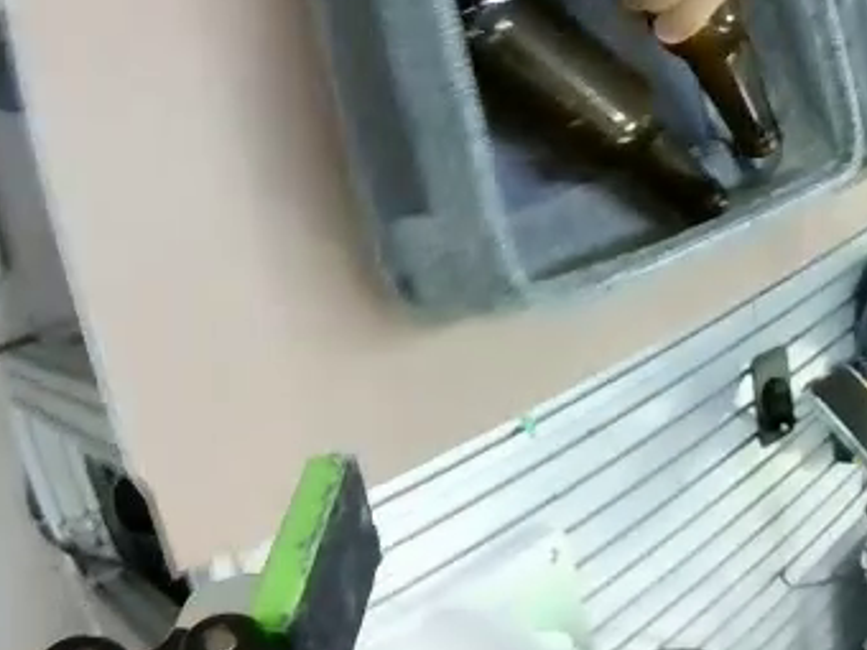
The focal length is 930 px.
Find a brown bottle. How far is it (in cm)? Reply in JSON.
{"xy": [541, 65], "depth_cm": 39.1}
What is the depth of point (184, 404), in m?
0.339
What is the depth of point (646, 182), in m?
0.450
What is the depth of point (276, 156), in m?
0.371
